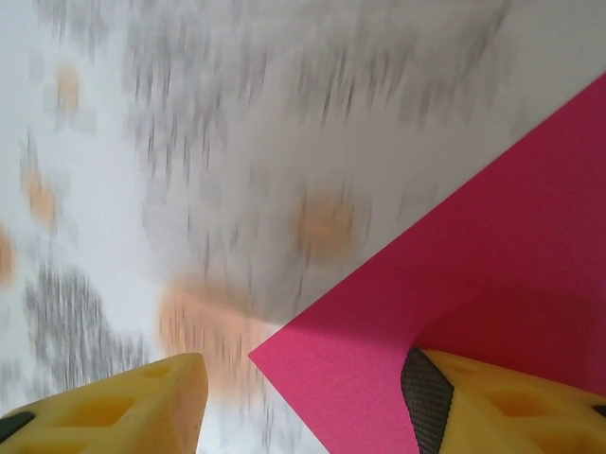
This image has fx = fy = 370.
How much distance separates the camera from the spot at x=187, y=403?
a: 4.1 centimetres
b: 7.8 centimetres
b

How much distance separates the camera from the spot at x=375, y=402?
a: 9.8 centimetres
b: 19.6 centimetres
a

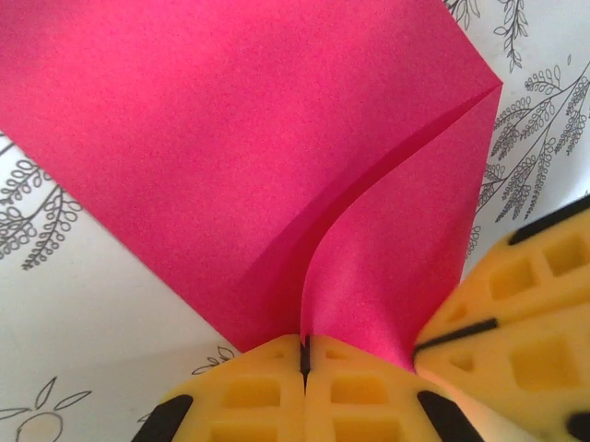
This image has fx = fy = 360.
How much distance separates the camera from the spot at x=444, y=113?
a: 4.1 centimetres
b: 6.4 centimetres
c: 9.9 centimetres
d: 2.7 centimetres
c

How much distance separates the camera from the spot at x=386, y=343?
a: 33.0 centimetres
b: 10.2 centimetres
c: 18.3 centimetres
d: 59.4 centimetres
b

